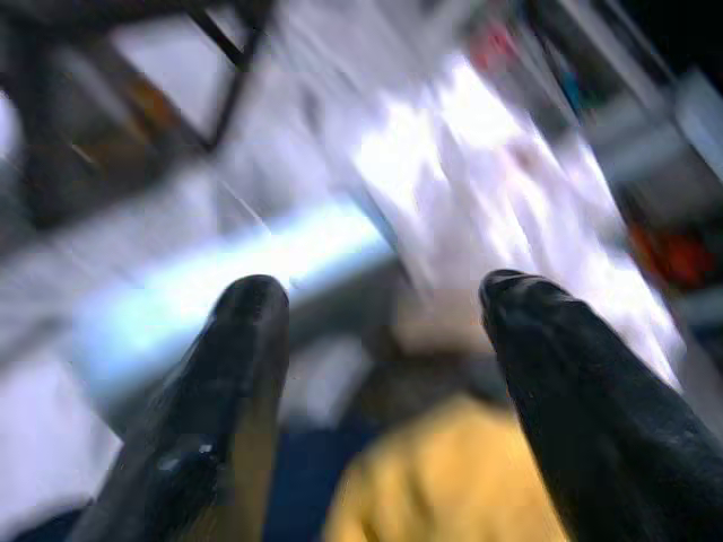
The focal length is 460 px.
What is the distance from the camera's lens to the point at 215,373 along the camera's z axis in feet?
0.208

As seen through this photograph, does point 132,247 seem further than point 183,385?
Yes

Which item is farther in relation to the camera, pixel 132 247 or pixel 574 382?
pixel 132 247

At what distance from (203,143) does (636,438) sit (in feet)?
3.299

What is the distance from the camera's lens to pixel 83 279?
0.813 meters

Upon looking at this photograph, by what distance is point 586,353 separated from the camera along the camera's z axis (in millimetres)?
66

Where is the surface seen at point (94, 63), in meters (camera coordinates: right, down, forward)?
(-0.542, -0.412, 0.908)

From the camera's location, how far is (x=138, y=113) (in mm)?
909

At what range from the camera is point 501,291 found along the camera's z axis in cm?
9.3

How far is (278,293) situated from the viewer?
0.097 meters

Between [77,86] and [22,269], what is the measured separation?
357mm

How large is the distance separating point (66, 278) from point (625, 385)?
93.9 cm

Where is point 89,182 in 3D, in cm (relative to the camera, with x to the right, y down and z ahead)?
(-50.9, -16.3, 84.0)

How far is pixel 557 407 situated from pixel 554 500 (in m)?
0.020

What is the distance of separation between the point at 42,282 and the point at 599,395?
3.141 ft

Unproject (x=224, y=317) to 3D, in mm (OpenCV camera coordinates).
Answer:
(-24, 8, 77)

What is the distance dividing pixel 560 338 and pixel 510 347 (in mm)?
18

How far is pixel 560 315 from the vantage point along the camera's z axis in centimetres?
7.4

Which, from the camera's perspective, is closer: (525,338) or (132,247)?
(525,338)

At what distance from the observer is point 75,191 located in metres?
0.828

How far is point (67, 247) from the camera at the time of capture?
81.4cm
